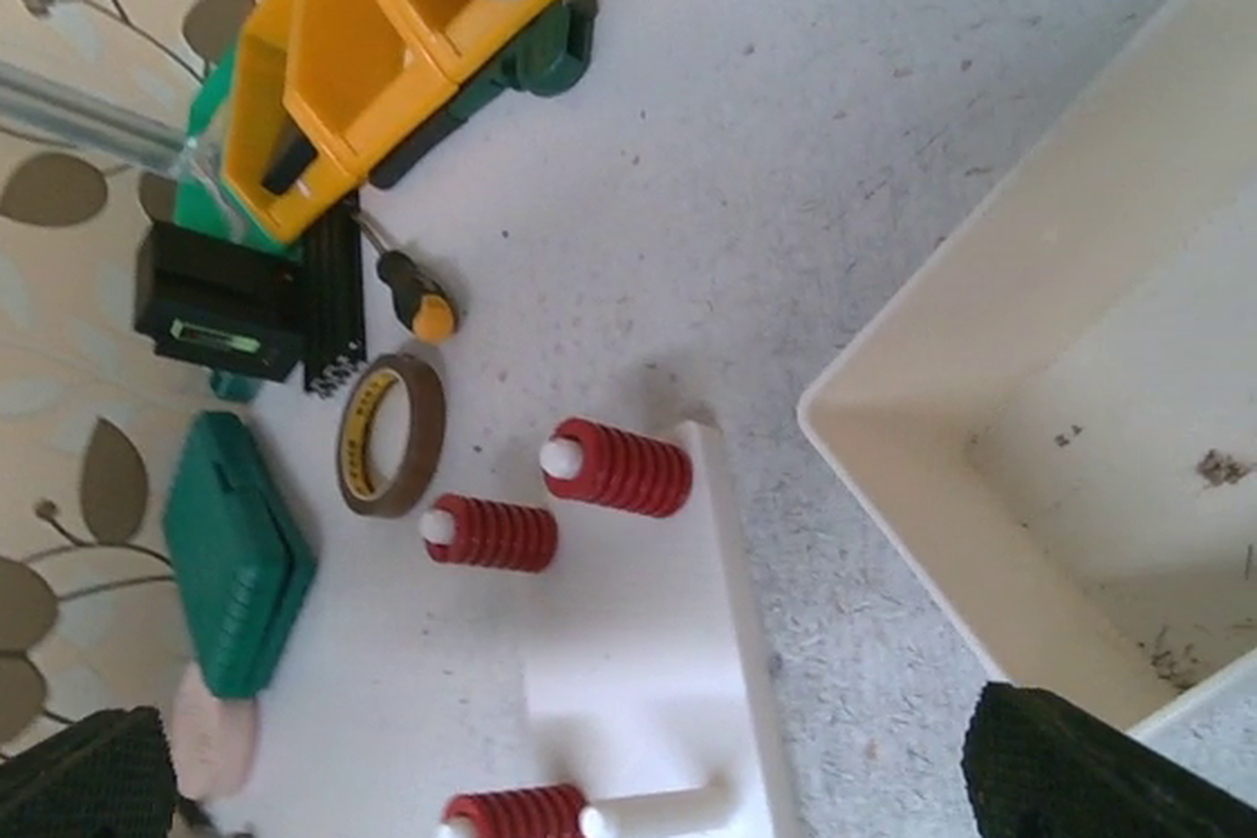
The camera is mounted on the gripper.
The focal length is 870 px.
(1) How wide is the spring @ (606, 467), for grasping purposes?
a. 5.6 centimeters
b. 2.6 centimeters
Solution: b.
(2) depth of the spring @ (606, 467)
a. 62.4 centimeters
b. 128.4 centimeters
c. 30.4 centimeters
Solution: c.
